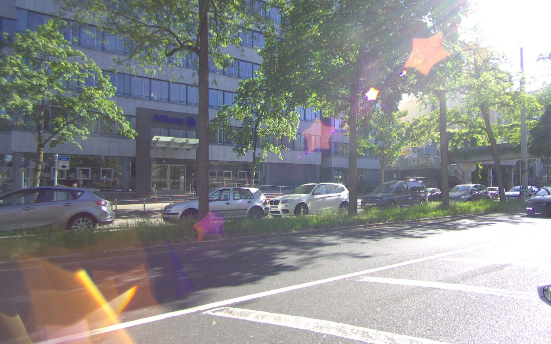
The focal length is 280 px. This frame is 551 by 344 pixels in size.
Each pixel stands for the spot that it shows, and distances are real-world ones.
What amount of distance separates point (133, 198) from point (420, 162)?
3020cm

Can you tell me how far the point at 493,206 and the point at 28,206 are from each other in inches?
821

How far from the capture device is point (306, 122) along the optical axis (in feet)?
121

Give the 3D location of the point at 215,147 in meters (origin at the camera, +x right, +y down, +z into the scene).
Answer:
(-6.80, -2.80, 30.65)

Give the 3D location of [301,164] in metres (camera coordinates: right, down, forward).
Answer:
(3.11, -1.18, 36.78)

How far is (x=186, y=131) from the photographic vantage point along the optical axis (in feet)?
96.4

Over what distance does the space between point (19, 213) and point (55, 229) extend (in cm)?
194

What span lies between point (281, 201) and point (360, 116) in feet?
21.6

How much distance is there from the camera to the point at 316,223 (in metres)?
9.84

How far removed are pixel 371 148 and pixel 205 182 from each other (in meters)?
23.8

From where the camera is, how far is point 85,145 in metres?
24.7

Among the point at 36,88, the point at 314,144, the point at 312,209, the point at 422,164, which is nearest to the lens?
the point at 312,209

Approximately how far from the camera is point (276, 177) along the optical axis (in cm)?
3453

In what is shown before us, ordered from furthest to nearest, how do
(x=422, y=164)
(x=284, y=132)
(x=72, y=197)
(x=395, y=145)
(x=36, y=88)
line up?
(x=422, y=164) → (x=395, y=145) → (x=284, y=132) → (x=36, y=88) → (x=72, y=197)

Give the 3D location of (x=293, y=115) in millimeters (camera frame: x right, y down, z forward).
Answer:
(1291, -4544, 22678)

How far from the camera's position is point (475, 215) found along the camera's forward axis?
520 inches

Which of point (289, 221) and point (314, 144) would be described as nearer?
point (289, 221)

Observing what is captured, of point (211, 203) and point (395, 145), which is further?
point (395, 145)

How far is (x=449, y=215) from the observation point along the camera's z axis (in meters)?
13.5

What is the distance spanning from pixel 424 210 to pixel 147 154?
70.1 feet

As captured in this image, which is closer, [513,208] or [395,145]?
[513,208]

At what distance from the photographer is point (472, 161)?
133ft

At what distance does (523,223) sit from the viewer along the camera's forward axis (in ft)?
33.3
